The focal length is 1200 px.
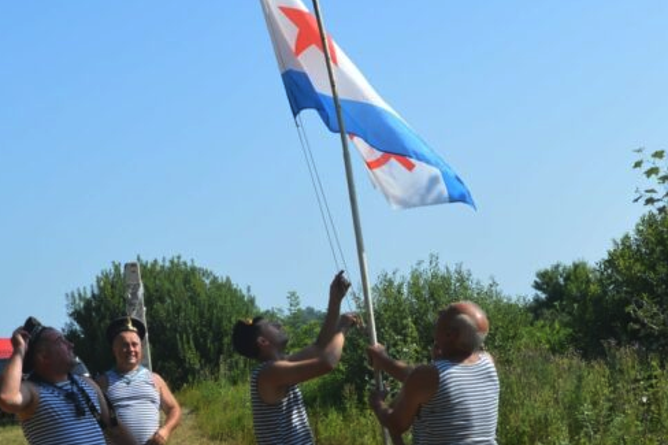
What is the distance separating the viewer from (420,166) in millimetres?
7020

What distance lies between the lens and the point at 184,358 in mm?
31802

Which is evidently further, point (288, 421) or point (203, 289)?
point (203, 289)

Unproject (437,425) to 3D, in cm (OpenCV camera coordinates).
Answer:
(47, 91, 539)

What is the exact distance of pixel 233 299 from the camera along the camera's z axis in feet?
109

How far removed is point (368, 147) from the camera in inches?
276

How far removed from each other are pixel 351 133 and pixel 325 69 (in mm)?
397

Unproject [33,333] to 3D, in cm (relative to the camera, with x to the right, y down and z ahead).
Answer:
(-160, 59, 636)

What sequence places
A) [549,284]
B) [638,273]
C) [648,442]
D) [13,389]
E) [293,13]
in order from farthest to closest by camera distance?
[549,284]
[638,273]
[648,442]
[293,13]
[13,389]

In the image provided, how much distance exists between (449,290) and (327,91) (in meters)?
12.9

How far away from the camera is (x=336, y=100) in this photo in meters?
6.28

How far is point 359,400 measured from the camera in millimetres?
17219

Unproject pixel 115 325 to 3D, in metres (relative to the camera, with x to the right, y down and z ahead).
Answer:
(-1.46, 0.69, 8.01)

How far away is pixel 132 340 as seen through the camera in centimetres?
786

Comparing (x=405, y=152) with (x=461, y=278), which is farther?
(x=461, y=278)

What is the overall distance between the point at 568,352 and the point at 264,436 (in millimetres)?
12507

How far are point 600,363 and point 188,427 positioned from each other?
10938 mm

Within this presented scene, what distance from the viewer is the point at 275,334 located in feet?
20.4

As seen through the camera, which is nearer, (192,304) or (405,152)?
(405,152)

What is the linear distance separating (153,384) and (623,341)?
1309 cm

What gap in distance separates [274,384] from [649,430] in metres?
4.69

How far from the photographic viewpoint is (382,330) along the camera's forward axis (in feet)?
62.3

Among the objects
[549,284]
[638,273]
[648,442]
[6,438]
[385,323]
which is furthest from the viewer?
[549,284]
